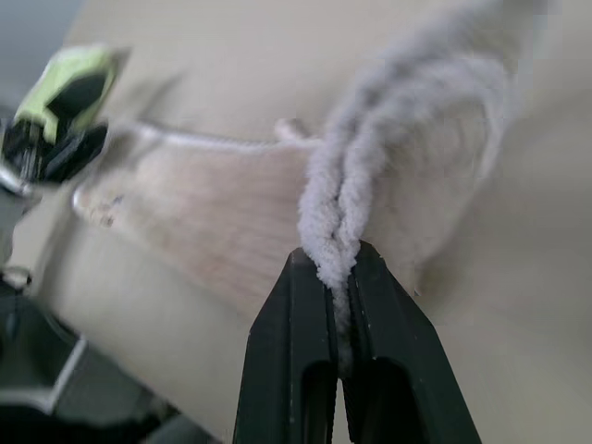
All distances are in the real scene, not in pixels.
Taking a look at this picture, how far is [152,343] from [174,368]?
32mm

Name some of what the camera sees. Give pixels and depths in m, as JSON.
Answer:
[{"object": "doubled towel", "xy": [344, 207], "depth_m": 0.079}]

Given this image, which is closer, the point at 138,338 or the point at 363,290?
the point at 363,290

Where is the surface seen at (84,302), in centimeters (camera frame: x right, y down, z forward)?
(-19.1, 7.5, 33.3)

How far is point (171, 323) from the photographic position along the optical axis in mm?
255

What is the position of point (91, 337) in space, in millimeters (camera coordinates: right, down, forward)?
(-172, 99, 311)

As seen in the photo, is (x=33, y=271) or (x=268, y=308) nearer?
(x=268, y=308)

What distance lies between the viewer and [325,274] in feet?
0.24

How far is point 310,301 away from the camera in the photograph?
0.07m

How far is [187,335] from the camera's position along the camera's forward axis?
0.24 meters

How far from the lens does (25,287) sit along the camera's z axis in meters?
0.41

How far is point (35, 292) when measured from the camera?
39.7cm

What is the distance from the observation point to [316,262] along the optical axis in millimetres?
74

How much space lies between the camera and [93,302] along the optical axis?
1.062ft

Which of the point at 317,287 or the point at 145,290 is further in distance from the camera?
the point at 145,290

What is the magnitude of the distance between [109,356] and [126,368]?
1.12 inches

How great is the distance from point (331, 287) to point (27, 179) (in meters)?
0.34

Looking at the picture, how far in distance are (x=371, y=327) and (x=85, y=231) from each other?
384 millimetres
